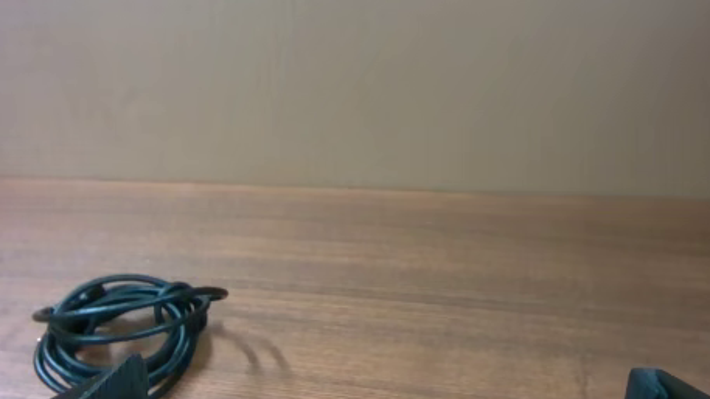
Measure the spot at pixel (611, 274) to the plain beige wall at pixel (398, 53), straight line. -> 322 mm.
For this image, determine the depth of the plain beige wall at pixel (398, 53). -> 568 mm.
Find the depth of the spot at pixel (471, 0). -> 528 mm.
I'm trying to tell which is farther from the camera, the spot at pixel (157, 311) or the spot at pixel (617, 362). -> The spot at pixel (157, 311).
Give me the direct distance from the spot at pixel (157, 311) to the spot at pixel (617, 362). -> 345 mm.
From where the camera stands, is the spot at pixel (611, 274) or the spot at pixel (482, 47) closer? -> The spot at pixel (611, 274).
is the camera less than 400 mm away from the spot at pixel (603, 201) -> No.
